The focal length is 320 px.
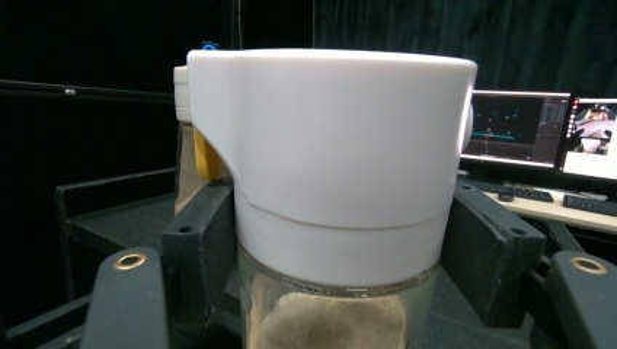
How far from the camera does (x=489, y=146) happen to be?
152.1 centimetres

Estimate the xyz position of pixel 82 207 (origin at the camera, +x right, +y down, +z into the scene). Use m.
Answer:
(-0.199, 0.029, 0.276)

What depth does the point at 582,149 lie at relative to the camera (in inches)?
54.23

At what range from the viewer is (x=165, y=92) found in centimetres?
111.9

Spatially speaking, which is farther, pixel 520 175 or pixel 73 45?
pixel 520 175

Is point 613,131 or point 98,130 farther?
point 613,131

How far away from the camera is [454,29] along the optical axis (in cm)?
241.7

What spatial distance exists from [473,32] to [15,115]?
105.60 inches

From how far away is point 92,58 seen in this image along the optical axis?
89.9cm

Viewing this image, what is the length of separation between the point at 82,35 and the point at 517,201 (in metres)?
1.553

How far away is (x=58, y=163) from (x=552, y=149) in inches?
74.07

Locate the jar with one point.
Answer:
(326, 167)

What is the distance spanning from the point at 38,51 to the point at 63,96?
0.116 meters

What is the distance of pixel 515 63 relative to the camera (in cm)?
224.4

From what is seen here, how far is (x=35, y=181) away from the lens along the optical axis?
32.65 inches

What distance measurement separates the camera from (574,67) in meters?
2.086

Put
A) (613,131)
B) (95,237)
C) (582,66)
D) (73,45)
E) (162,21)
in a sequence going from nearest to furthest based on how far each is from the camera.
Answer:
(95,237) → (73,45) → (162,21) → (613,131) → (582,66)

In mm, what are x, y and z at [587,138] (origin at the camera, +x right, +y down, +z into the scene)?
(1218, -155, 1370)
